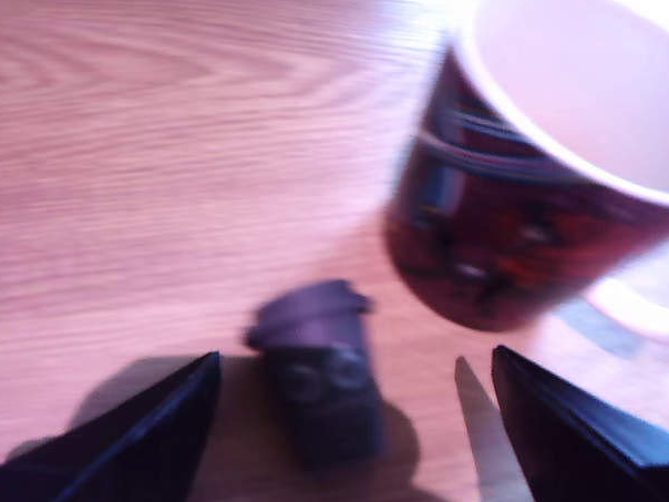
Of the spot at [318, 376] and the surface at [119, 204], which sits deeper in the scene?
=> The surface at [119, 204].
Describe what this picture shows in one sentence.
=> A blurry view of a wood-grain surface shows a small dark object with a wider, lid-like top between two dark gripper fingers, beside a dark and red mug with a pale interior.
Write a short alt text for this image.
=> Gripper over small dark object beside mug
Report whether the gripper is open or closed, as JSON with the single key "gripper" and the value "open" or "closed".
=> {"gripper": "open"}
